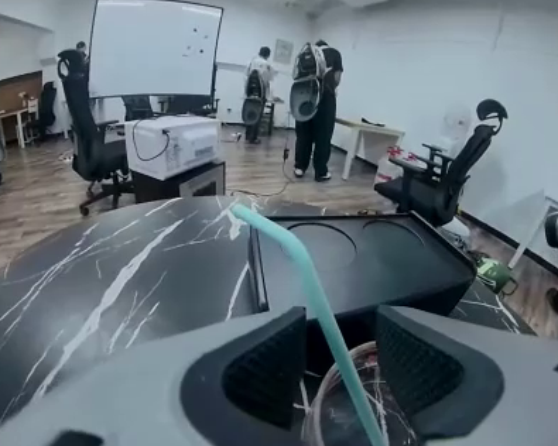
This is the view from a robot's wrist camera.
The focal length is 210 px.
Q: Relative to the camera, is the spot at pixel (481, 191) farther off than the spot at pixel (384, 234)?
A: yes
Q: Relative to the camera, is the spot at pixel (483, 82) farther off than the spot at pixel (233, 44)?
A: no
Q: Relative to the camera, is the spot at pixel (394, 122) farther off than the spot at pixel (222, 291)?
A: yes
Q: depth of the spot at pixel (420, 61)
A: roughly 6.7 feet
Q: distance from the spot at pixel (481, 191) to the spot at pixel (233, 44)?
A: roughly 18.1 feet
